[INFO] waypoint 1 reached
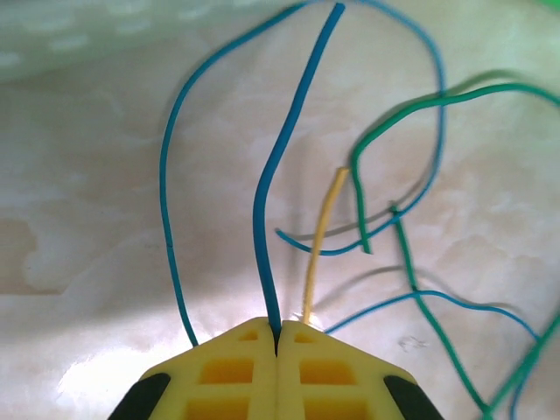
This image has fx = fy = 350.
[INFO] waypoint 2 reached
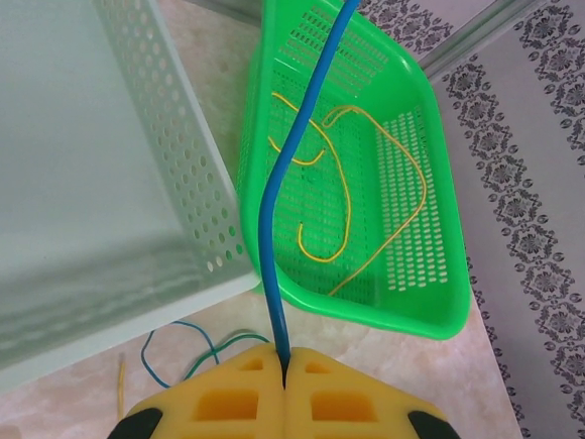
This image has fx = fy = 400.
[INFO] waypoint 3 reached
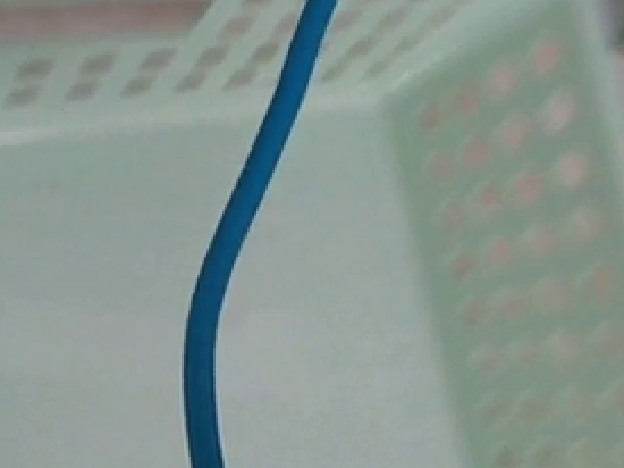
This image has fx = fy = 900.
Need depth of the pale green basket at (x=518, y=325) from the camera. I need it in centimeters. 25.3 cm
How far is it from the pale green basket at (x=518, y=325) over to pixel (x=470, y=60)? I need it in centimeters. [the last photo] 7.4 cm
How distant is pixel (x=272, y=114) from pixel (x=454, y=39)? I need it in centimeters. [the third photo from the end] 8.0 cm
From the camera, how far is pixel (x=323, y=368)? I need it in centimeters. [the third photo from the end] 7.2 cm
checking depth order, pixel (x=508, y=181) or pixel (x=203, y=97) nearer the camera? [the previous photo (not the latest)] pixel (x=203, y=97)
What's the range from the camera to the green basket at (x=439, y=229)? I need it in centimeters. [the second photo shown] 44.1 cm
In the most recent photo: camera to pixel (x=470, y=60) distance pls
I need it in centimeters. 25.6 cm
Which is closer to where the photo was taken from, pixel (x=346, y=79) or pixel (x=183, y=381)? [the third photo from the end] pixel (x=183, y=381)
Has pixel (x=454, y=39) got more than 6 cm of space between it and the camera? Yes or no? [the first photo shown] yes
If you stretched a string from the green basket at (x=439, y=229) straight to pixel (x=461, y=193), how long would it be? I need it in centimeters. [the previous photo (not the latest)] 29.6 cm
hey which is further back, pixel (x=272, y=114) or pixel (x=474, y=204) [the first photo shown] pixel (x=474, y=204)
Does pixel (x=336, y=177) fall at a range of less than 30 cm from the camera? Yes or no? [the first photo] yes
